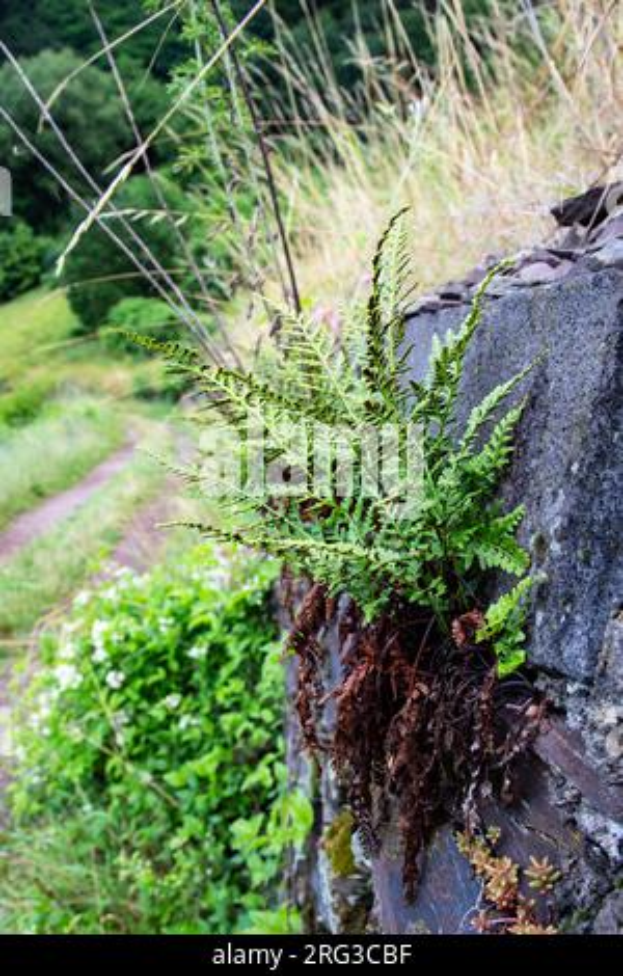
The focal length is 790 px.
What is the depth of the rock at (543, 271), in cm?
131.9
